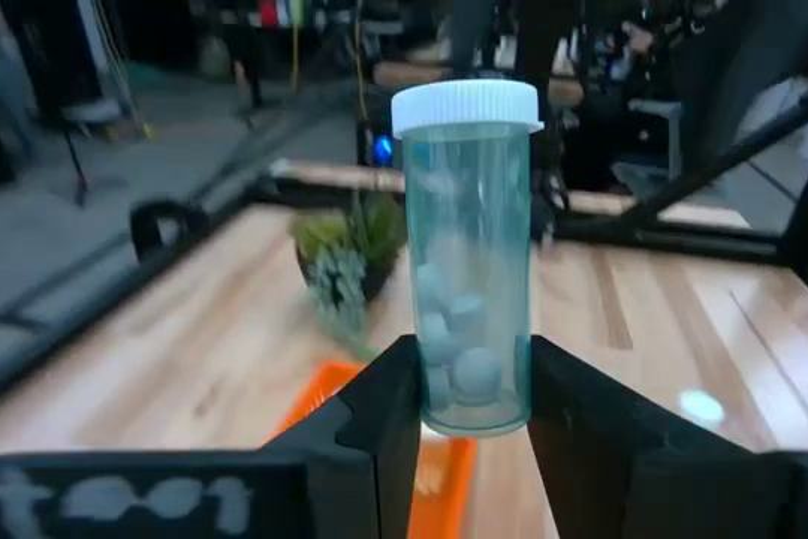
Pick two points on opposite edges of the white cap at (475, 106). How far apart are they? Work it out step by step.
Actual size: about 2.5 cm
Edge pixels: (392, 110), (538, 103)
Size in the image = sqrt((538 - 392)^2 + (110 - 103)^2) = 146 px
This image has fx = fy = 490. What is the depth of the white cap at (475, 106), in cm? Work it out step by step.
Distance = focal length * actual size / size in the image = 490 * 2.5 / 146 = 8.4 cm
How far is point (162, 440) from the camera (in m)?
0.337
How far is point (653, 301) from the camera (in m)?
0.524
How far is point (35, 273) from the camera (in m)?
2.073
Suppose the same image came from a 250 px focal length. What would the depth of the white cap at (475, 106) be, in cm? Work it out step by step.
Distance = focal length * actual size / size in the image = 250 * 2.5 / 146 = 4.3 cm
